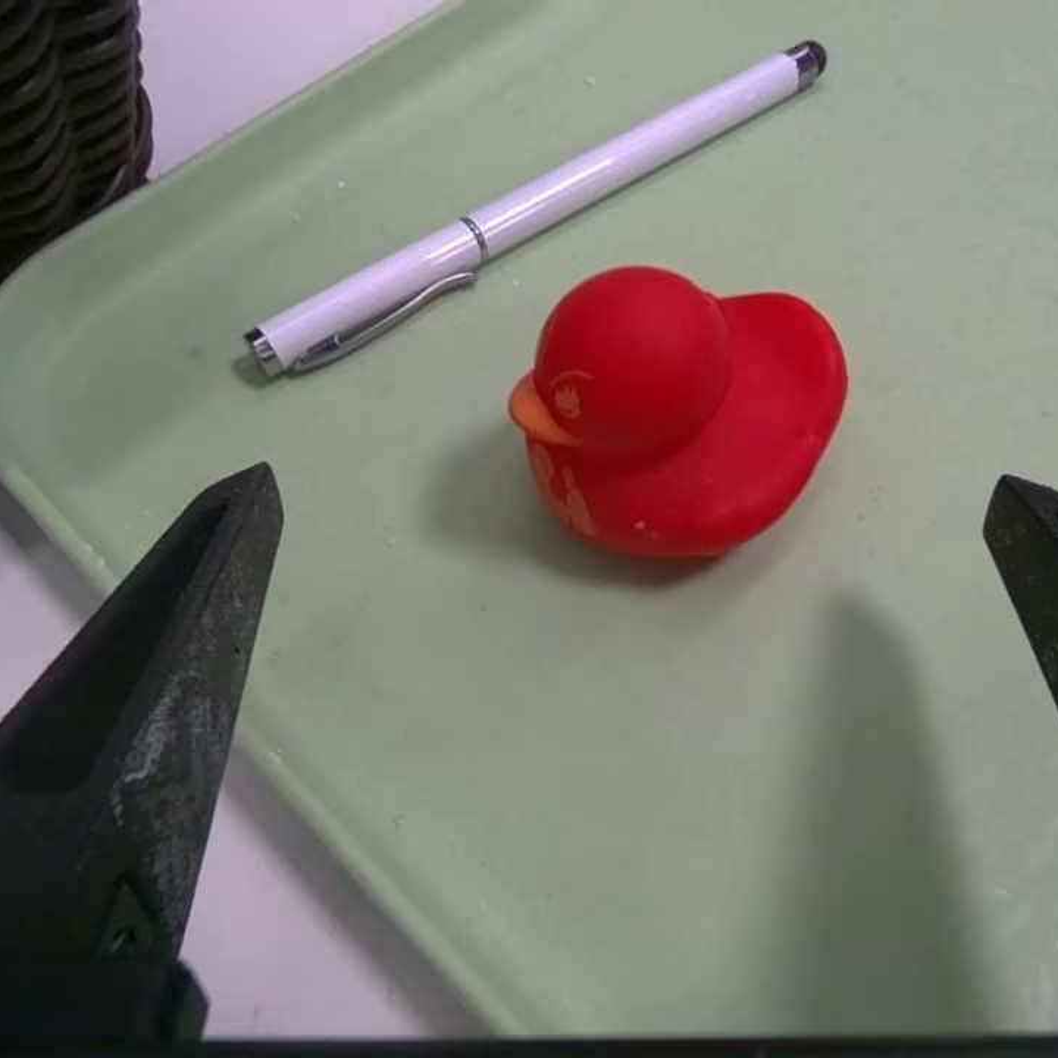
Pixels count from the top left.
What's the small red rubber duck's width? roughly 4.7 cm
